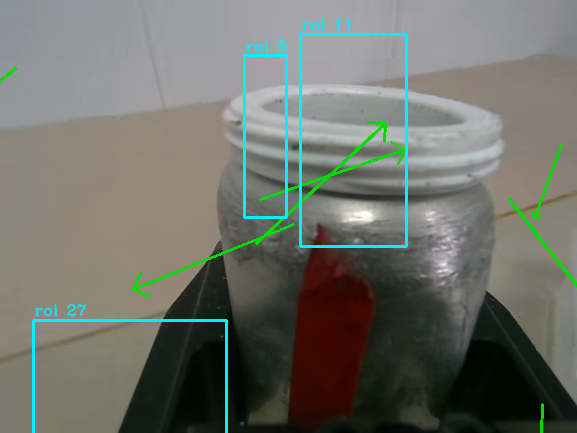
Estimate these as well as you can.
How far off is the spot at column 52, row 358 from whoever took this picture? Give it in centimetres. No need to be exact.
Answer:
18 cm
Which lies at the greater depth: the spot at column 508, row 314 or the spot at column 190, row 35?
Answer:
The spot at column 190, row 35
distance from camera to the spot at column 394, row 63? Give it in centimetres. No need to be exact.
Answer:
62 cm
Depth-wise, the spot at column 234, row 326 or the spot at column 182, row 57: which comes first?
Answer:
The spot at column 234, row 326
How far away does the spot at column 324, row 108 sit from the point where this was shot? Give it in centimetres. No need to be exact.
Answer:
7 cm
